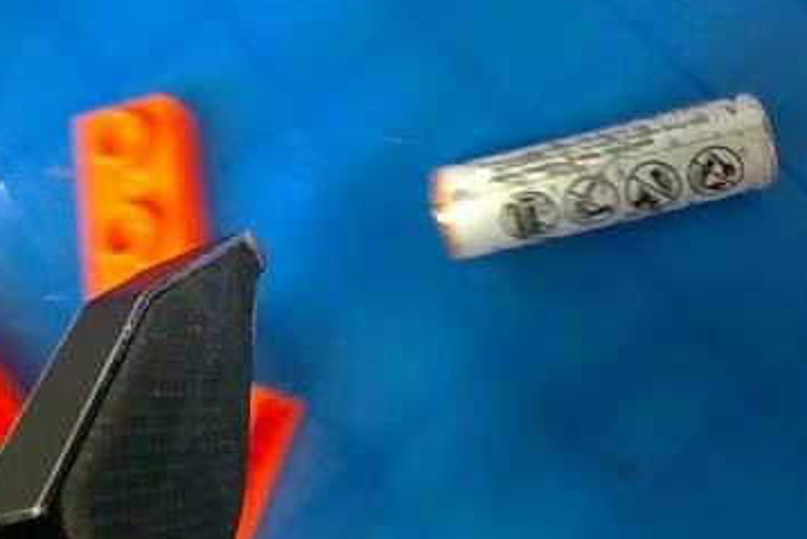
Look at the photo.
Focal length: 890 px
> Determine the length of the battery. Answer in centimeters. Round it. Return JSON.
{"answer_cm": 5}
